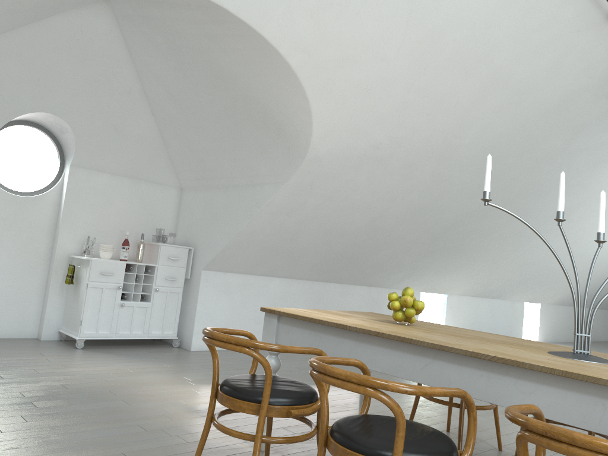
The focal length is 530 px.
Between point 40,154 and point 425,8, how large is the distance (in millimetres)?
36182

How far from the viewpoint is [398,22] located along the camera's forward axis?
396cm

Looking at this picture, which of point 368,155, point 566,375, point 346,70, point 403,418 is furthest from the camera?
point 368,155

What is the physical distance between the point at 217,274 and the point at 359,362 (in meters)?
4.17

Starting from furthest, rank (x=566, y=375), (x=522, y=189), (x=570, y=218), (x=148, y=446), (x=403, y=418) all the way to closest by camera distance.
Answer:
(x=570, y=218) → (x=522, y=189) → (x=148, y=446) → (x=566, y=375) → (x=403, y=418)

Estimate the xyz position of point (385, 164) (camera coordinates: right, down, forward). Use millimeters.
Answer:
(848, -493, 5464)

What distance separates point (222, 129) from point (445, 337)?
3431 mm

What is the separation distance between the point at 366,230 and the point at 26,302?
388cm

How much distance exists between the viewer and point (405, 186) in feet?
19.5

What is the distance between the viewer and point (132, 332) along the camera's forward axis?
5647mm

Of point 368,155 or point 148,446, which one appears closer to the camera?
point 148,446

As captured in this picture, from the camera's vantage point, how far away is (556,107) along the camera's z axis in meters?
5.62

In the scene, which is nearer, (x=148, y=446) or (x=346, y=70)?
(x=148, y=446)

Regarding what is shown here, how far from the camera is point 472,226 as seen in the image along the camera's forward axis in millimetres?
7455

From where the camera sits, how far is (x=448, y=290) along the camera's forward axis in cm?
937

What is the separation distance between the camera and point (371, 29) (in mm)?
3927

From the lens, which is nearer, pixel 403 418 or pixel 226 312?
pixel 403 418

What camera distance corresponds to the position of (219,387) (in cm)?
244

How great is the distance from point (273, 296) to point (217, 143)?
225 centimetres

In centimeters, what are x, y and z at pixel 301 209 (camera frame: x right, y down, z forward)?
(-2, -2, 565)

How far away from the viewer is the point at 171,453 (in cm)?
279

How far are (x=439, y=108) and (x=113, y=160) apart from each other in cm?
355

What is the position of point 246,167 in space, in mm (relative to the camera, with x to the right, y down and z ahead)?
(-606, -472, 5509)
